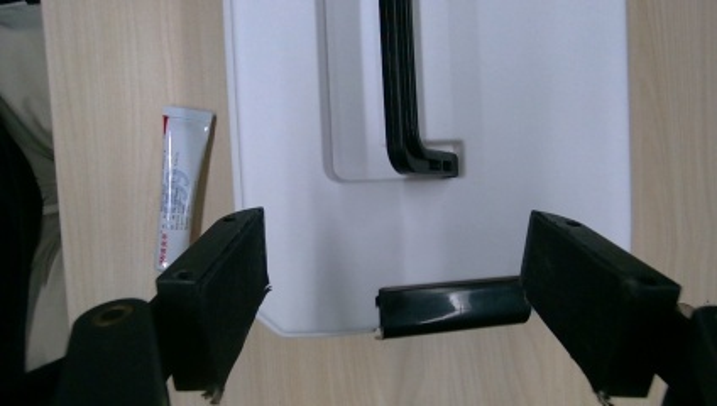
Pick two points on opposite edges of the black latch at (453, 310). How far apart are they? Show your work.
Actual size ≈ 2.1 cm
Edge pixels: (450, 284), (456, 331)
Size in pixels = √((456 - 450)² + (331 - 284)²) = 47 px
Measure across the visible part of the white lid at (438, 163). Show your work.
Actual size ≈ 17.2 cm
Edge pixels: (234, 168), (627, 159)
Size in pixels = √((627 - 234)² + (168 - 159)²) = 393 px
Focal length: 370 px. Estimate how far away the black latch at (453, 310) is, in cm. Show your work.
Distance = focal length × actual size / size in pixels = 370 × 2.1 / 47 = 16.5 cm
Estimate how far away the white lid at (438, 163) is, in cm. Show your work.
Distance = focal length × actual size / size in pixels = 370 × 17.2 / 393 = 16.2 cm
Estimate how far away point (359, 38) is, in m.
0.15
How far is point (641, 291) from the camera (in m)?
0.06
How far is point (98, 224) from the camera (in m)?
0.27
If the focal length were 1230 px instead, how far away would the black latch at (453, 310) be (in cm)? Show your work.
Distance = focal length × actual size / size in pixels = 1230 × 2.1 / 47 = 55.0 cm
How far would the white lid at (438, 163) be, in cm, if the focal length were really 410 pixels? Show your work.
Distance = focal length × actual size / size in pixels = 410 × 17.2 / 393 = 17.9 cm
